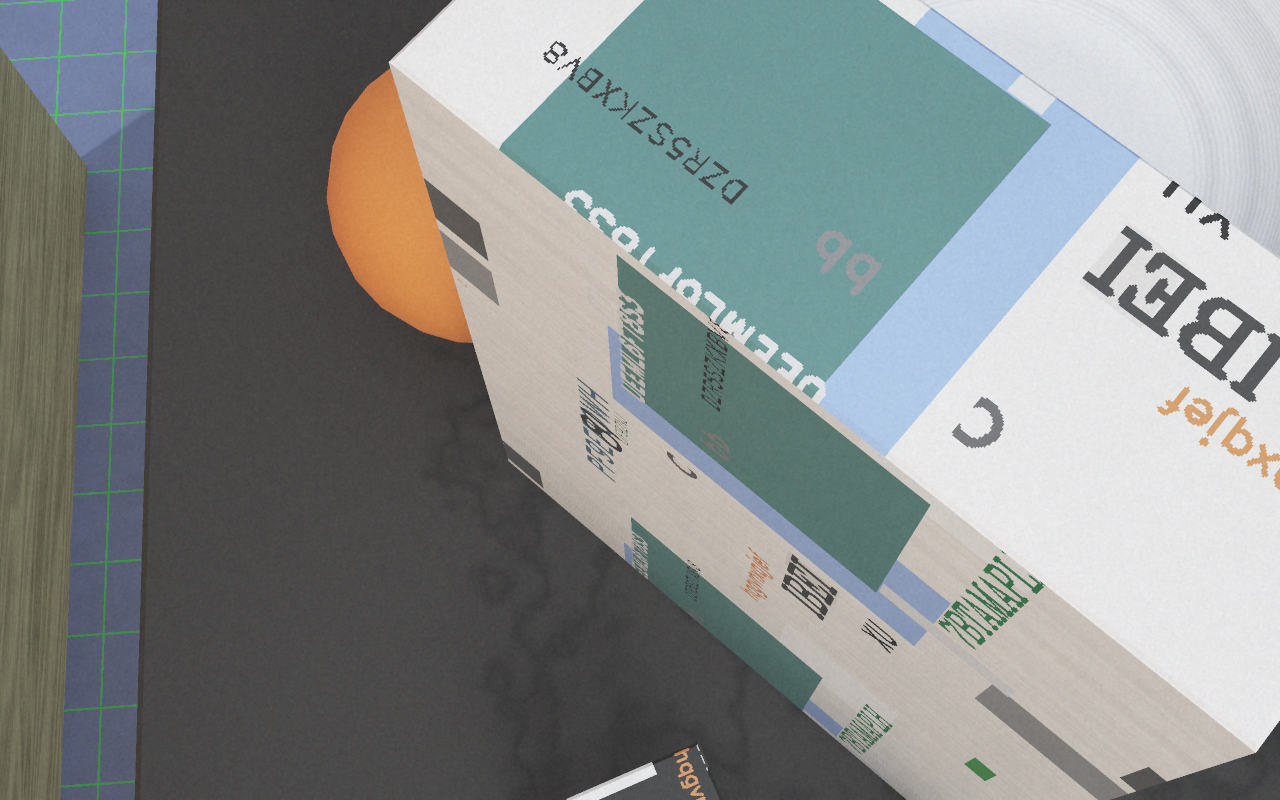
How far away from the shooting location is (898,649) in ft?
0.950

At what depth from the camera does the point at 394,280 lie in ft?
1.282

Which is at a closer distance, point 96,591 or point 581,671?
point 581,671

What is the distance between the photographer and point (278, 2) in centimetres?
47.3

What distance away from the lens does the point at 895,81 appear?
232mm

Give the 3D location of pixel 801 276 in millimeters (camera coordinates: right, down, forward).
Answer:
(22, -17, 222)

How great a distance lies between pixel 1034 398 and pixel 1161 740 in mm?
52

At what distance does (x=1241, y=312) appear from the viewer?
220 millimetres

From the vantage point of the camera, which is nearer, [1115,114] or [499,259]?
[499,259]

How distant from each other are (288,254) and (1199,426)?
291 mm

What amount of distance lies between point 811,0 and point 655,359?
59mm

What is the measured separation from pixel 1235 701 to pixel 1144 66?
0.295 meters

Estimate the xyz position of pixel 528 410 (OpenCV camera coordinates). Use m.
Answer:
(-0.024, 0.002, 0.357)

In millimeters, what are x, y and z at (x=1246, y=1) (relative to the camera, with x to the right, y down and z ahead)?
(166, -109, 447)

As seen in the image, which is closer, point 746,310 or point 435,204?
point 746,310

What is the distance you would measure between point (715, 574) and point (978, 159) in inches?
5.76

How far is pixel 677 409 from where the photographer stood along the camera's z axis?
0.885ft

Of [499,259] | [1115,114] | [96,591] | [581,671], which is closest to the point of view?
[499,259]

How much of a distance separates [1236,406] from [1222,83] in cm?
26.3

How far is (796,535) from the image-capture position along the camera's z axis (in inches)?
10.96

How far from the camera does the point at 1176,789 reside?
400 mm

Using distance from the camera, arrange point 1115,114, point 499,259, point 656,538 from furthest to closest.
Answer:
point 1115,114, point 656,538, point 499,259

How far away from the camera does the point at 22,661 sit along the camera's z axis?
1.217 m
